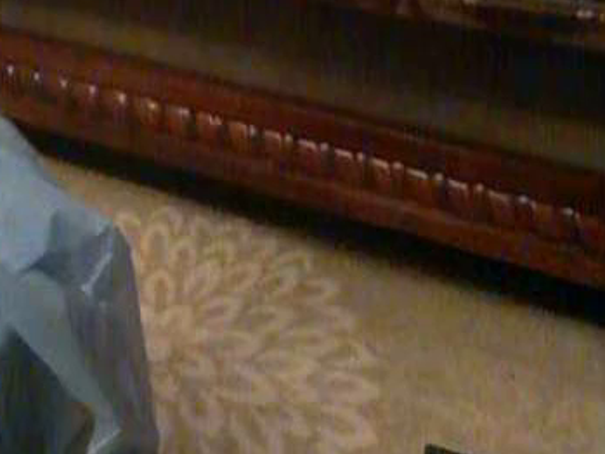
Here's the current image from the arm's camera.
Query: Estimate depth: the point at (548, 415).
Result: approximately 560 millimeters
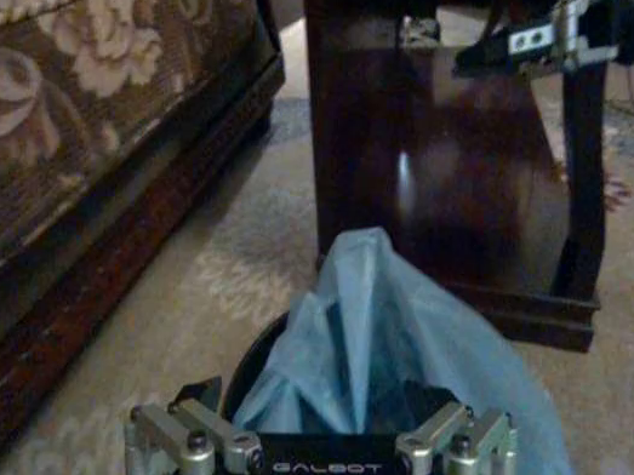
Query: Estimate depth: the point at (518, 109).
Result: approximately 1048 millimeters
